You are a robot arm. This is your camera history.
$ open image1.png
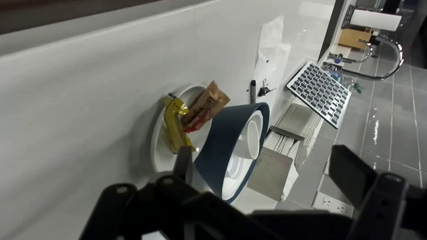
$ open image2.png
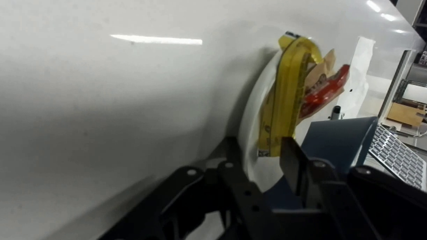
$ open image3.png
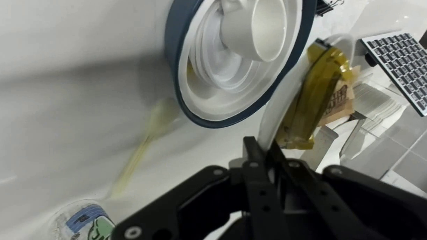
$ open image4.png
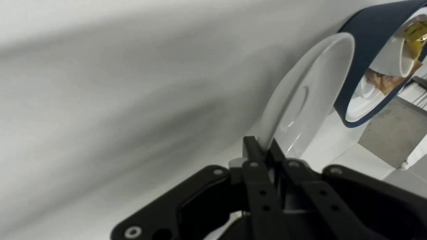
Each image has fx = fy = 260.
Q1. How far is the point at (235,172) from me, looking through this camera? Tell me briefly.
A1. Around 0.129 m.

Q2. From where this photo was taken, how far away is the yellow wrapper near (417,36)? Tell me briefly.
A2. 0.306 m or so.

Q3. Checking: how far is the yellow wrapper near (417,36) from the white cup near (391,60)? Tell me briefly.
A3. About 0.045 m, straight-line.

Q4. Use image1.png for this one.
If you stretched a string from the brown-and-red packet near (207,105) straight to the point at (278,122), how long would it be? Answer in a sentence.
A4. I'd say 0.653 m.

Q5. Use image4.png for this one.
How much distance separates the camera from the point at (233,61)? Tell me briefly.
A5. Depth: 0.248 m.

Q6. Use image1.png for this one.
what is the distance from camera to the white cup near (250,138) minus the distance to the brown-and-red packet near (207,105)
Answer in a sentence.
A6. The white cup near (250,138) sits 0.099 m further back.

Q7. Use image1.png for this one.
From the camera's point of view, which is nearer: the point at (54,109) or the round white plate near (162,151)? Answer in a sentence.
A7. I'd say the point at (54,109).

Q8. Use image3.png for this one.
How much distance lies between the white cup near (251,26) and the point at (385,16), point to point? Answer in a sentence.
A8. It comes to 0.545 m.

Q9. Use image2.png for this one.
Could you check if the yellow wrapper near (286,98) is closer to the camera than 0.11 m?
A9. no

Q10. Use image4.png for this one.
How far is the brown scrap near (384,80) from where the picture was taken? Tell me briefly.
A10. About 0.363 m from the camera.

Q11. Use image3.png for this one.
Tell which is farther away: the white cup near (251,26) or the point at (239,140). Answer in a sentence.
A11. The more distant is the point at (239,140).

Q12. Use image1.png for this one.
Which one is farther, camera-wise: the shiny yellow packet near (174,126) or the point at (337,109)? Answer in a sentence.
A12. The point at (337,109) sits farther back.

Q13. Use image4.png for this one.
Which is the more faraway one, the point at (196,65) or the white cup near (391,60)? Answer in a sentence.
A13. I think the white cup near (391,60).

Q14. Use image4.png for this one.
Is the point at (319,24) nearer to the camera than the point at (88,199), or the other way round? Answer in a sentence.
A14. That would be the point at (88,199).

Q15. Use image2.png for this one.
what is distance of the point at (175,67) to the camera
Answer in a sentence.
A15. I'd estimate 0.116 m.

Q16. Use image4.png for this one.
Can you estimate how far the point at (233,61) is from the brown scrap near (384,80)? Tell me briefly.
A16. About 0.250 m, straight-line.

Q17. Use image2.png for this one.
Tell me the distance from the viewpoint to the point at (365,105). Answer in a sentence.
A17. It's about 0.668 m away.

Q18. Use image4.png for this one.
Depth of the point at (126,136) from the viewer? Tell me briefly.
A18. Roughly 0.226 m from the viewpoint.

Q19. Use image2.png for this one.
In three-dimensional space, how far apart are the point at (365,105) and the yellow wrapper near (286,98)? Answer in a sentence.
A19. They're about 0.631 m apart.

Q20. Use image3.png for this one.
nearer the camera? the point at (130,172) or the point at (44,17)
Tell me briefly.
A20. the point at (44,17)

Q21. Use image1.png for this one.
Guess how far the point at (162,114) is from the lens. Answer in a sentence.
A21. That's 0.267 m.

